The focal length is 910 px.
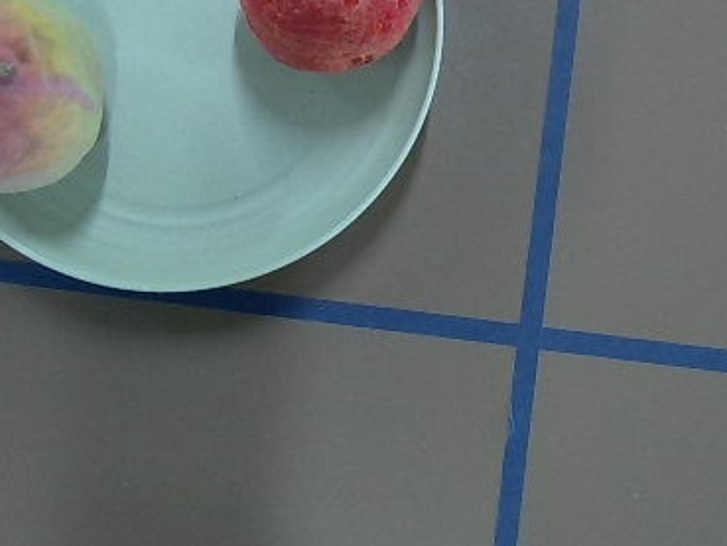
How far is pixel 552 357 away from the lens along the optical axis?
40.2 cm

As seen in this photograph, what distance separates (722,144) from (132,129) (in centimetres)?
26.2

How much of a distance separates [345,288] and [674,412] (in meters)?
0.156

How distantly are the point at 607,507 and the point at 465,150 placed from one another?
17.0 centimetres

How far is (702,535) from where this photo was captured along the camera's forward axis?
39.8cm

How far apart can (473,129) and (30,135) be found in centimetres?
18.7

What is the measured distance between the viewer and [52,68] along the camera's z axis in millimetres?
340

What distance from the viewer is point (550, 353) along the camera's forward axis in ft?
1.320

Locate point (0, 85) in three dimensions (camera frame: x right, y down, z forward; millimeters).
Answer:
(-132, -68, 332)

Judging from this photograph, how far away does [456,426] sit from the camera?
0.399m

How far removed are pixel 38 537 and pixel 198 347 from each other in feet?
0.350

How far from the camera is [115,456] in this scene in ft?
1.295

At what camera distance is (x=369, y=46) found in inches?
14.26

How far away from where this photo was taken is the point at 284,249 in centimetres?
38.0

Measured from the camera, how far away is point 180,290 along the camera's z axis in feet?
1.225

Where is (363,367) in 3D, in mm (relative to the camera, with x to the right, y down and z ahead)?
(0, 42, 400)

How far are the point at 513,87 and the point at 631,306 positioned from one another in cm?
11.1

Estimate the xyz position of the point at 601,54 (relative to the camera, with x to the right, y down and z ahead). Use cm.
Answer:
(10.7, -9.9, 41.2)
